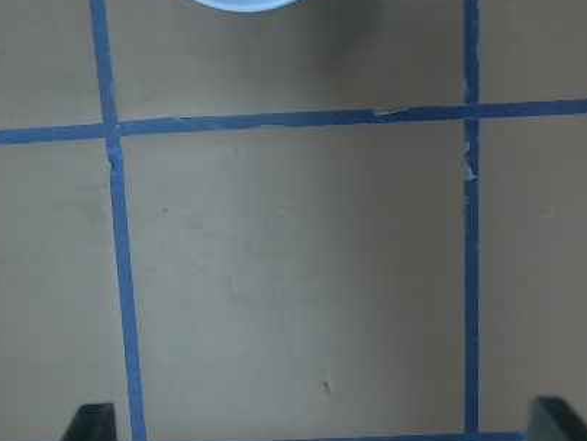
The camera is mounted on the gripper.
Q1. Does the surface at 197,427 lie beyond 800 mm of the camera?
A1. no

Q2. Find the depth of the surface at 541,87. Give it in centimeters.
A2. From the lens, the surface at 541,87 is about 41 cm away.

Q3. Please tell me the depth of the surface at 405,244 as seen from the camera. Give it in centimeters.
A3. Measured from the camera, the surface at 405,244 is 44 cm away.

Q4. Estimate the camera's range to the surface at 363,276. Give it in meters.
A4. Seen from the camera, the surface at 363,276 lies at a depth of 0.44 m.

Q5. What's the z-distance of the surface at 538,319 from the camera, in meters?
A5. The surface at 538,319 lies at roughly 0.46 m from the camera.

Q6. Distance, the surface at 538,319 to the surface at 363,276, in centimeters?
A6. Taking depth into account, the surface at 538,319 and the surface at 363,276 are 12 cm apart.

